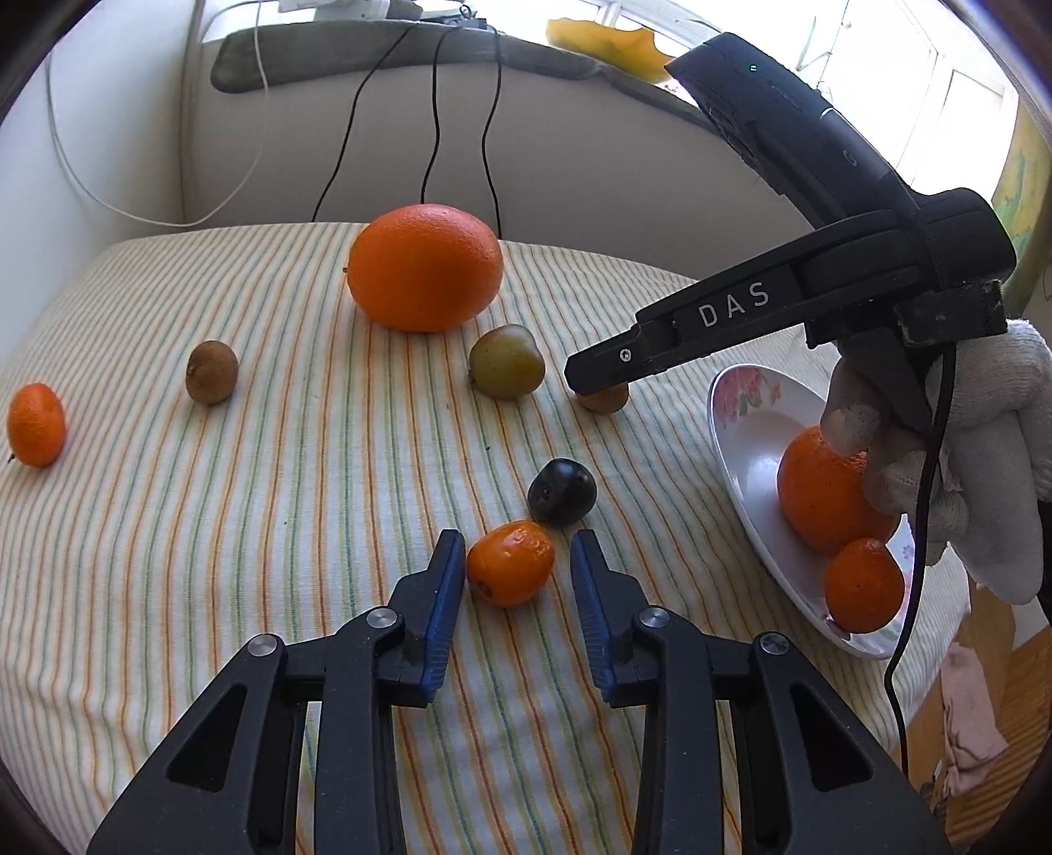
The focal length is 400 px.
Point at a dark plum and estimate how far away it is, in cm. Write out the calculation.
Position in the image: (563, 492)
Opposite edges: (535, 477), (588, 512)
Apparent size = sqrt((588 - 535)**2 + (512 - 477)**2) = 64 px
True size ~ 2.2 cm
Depth = focal length * true size / apparent size = 400 * 2.2 / 64 = 13.8 cm
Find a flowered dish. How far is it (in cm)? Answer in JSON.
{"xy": [743, 421], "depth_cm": 18.9}
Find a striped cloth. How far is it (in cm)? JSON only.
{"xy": [231, 527], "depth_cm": 10.6}
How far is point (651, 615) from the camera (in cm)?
6.8
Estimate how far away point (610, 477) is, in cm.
16.5
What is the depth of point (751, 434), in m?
0.191
